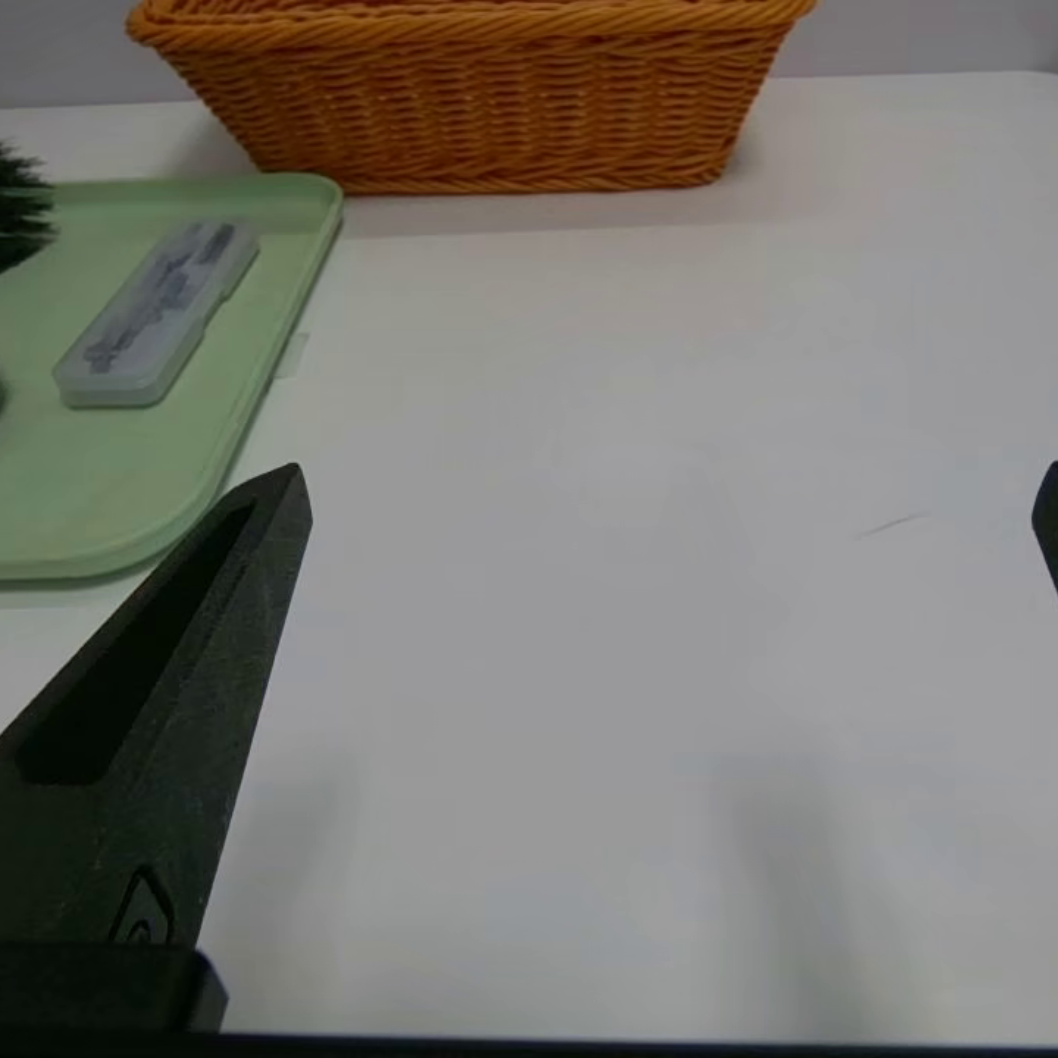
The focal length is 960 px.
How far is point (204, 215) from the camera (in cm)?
43.8
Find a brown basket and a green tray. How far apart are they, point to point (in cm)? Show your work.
Brown basket: at (412, 97), depth ≈ 40.7 cm
Green tray: at (66, 497), depth ≈ 28.9 cm
Offset across the image ≈ 19.5 cm
Depth offset = 40.7 - 28.9 = 11.8 cm
Total distance = √(offset across the image² + depth offset²) = √(19.5² + 11.8²) = 22.8 cm
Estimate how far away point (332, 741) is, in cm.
22.0
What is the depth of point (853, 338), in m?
0.341
